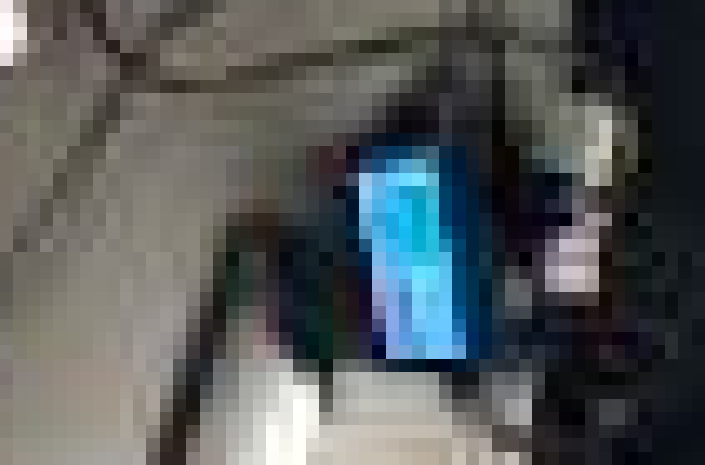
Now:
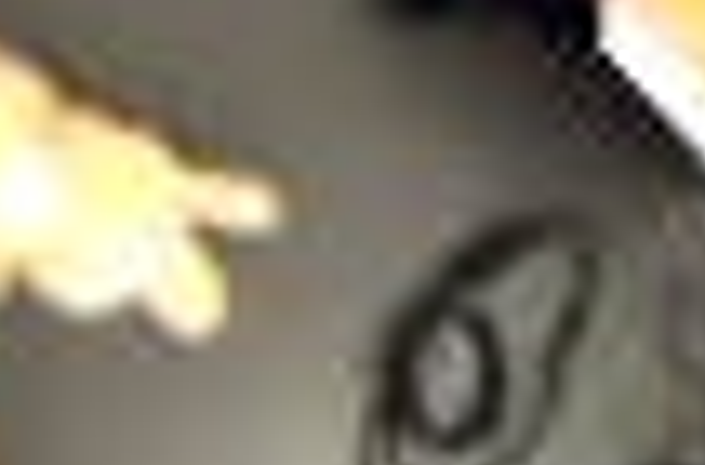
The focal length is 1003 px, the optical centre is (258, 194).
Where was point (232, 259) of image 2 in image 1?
out of view
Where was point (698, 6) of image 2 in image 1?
out of view
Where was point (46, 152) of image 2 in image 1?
out of view
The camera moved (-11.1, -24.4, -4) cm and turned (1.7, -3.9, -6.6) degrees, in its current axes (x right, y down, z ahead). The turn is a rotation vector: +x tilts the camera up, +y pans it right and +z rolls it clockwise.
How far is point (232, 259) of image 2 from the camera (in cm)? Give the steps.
Match in image 1: out of view, so can't triangulate
Depth by eye ~ 49.6 cm
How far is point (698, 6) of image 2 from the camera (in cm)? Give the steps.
Match in image 1: out of view, so can't triangulate
Depth by eye ~ 54.4 cm
